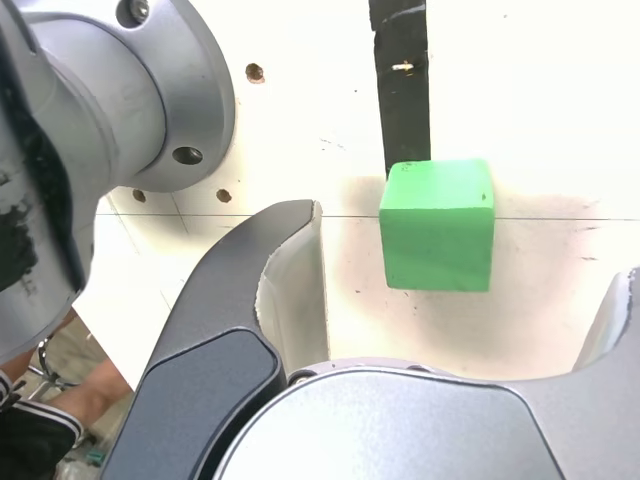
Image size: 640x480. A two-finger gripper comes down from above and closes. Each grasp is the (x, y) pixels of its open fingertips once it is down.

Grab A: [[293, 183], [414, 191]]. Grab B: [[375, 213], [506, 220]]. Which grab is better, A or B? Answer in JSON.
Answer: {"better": "B", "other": "finger_hits_object"}

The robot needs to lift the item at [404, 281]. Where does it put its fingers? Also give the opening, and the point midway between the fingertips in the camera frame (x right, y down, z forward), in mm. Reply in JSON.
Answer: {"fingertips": [[368, 211], [518, 209]], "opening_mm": 63, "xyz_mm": [53, -13, 170]}

